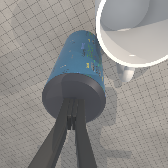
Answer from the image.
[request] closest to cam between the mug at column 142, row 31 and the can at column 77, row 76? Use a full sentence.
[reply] Between the mug at column 142, row 31 and the can at column 77, row 76, the one that comes first in depth is the can.
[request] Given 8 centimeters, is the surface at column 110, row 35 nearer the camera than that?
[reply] No.
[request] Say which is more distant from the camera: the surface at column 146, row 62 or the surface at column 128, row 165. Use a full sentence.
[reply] In this photo, of the surface at column 146, row 62 and the surface at column 128, row 165, the more distant one is the surface at column 128, row 165.
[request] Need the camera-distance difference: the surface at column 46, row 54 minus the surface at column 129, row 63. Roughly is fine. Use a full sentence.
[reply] Depth-wise, the surface at column 46, row 54 exceeds the surface at column 129, row 63 by 12 centimeters.
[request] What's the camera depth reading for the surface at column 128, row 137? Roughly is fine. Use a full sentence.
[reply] The estimated depth of the surface at column 128, row 137 from the camera is 34 centimeters.
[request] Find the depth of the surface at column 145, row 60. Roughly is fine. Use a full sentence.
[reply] The z-distance from the camera to the surface at column 145, row 60 is 14 centimeters.
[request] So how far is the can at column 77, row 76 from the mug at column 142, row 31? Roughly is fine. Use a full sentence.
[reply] The direct distance between the can at column 77, row 76 and the mug at column 142, row 31 works out to 12 centimeters.
